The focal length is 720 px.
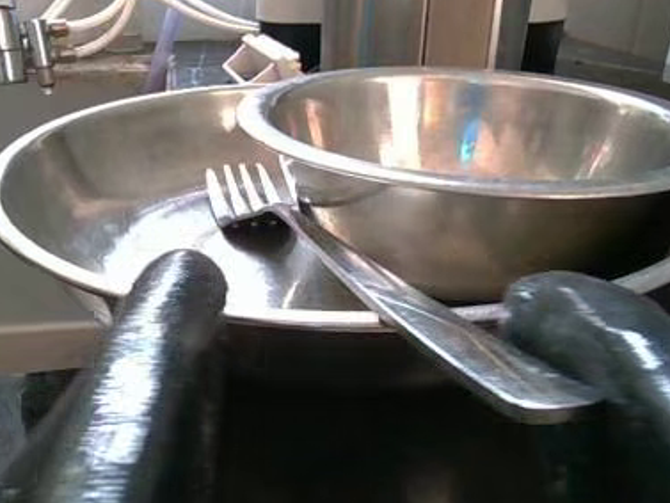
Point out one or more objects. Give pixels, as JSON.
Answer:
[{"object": "fork", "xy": [358, 274]}]

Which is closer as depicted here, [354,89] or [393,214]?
[393,214]

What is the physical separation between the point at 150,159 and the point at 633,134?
15.0cm

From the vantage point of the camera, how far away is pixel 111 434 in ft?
0.193

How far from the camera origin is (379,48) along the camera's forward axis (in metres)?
0.371

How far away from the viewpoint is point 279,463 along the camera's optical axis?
135 millimetres

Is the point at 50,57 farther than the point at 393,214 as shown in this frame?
Yes

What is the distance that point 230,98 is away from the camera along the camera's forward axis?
25.7cm

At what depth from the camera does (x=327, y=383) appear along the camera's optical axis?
13.5 centimetres

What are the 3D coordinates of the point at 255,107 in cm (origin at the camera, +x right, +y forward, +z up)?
(-2.2, 19.2, 3.9)

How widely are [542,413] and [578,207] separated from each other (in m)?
0.092

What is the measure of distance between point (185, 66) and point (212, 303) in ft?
1.361

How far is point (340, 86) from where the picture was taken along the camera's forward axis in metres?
0.232

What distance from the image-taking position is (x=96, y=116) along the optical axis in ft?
0.743

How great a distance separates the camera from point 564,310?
0.085m

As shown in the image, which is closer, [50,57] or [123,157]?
[123,157]

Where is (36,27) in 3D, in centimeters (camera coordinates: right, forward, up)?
(-17.2, 39.7, 12.9)
